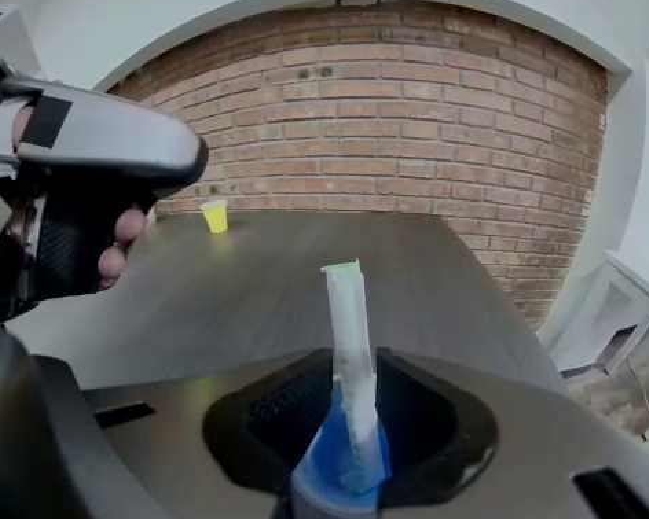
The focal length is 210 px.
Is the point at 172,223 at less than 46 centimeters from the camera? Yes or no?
no
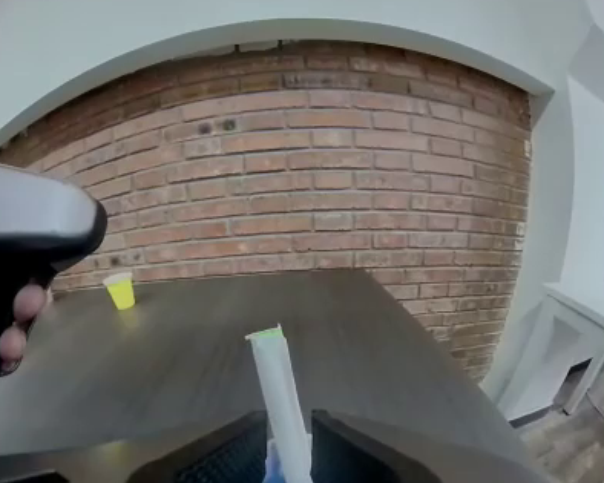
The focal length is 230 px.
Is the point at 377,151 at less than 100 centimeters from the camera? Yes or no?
yes
